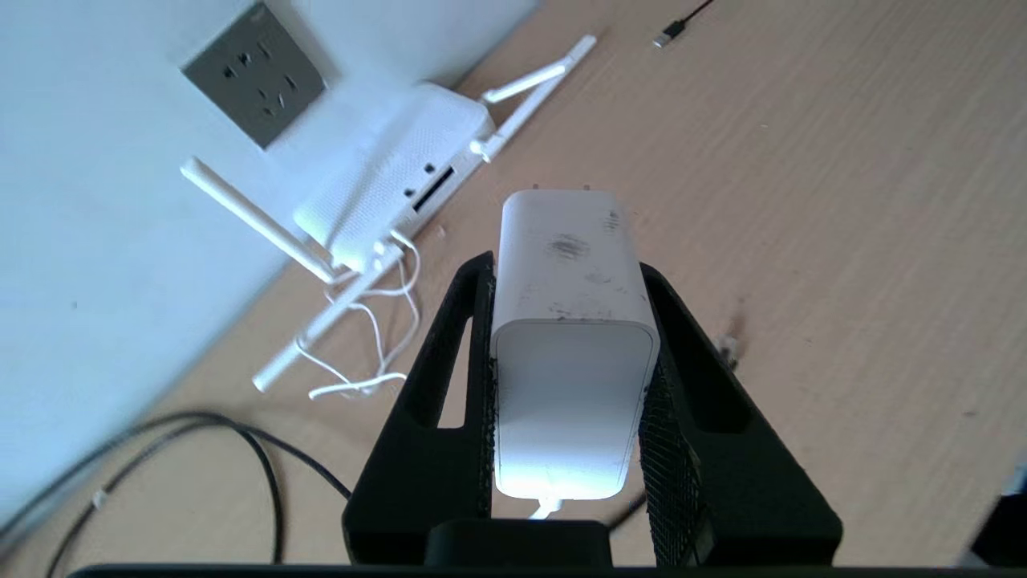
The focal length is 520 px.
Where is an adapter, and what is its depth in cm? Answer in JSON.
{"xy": [566, 321], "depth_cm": 8.4}
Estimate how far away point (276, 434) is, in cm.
44.3
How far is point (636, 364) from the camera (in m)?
0.088
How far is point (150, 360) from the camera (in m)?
0.492
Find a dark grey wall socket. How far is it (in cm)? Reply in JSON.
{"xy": [256, 73], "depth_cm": 42.7}
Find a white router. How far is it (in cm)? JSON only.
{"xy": [393, 172], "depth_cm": 48.6}
